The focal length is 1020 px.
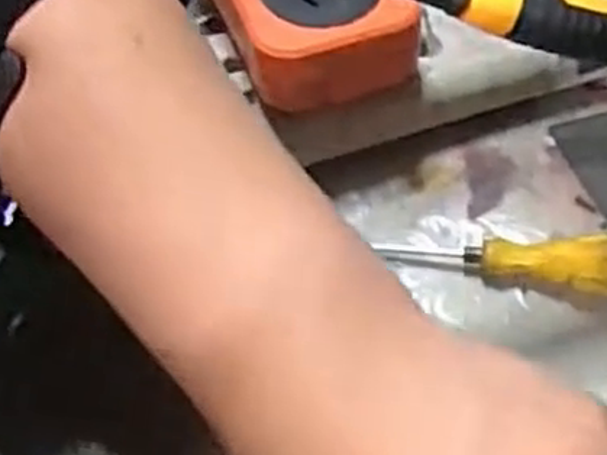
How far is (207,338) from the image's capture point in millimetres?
236

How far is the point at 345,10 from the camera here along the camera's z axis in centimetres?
34.2

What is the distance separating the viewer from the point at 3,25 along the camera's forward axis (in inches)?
10.10

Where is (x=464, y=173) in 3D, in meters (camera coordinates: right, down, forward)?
(0.061, -0.021, 0.385)

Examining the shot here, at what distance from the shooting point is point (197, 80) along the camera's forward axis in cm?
26.1

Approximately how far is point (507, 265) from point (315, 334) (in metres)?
0.14

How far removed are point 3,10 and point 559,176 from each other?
0.21 meters

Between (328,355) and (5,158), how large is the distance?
96 millimetres

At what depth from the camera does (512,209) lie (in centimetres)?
37.4

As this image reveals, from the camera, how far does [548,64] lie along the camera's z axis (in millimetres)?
381

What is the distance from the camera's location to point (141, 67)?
25.8 centimetres

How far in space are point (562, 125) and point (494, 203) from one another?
0.05 m

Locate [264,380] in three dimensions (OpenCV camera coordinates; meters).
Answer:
(-0.008, 0.034, 0.230)

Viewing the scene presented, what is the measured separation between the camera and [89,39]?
0.838 ft

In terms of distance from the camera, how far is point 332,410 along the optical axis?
22.4 centimetres

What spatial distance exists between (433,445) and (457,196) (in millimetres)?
176

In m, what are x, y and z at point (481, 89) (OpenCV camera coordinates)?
(0.068, -0.053, 0.381)
